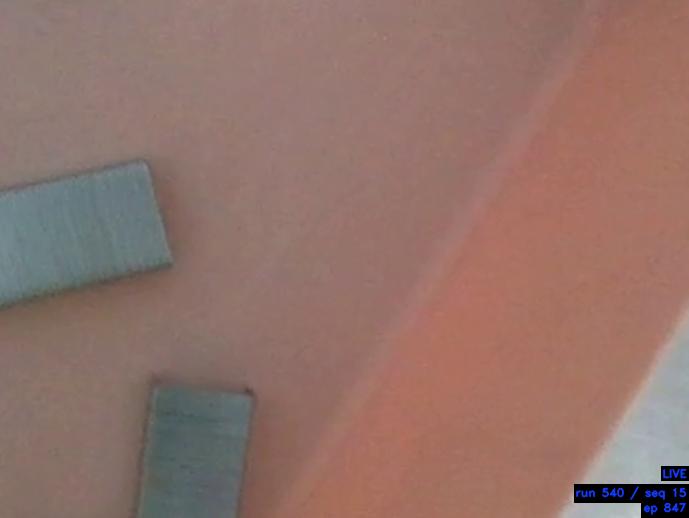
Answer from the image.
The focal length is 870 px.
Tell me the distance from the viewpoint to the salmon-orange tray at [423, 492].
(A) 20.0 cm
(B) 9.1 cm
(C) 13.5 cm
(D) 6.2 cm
B
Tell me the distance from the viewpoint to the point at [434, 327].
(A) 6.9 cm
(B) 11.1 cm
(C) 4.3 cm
B
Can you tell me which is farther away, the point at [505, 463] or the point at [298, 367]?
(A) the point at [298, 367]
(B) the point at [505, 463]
A
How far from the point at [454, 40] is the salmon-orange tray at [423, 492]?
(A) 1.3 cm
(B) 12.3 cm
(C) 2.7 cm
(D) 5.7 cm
D
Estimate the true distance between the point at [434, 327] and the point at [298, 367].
1.9 cm
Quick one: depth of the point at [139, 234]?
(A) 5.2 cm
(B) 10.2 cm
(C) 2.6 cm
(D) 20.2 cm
B
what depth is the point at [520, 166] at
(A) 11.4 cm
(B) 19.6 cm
A
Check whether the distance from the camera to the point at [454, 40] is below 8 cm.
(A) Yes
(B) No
B
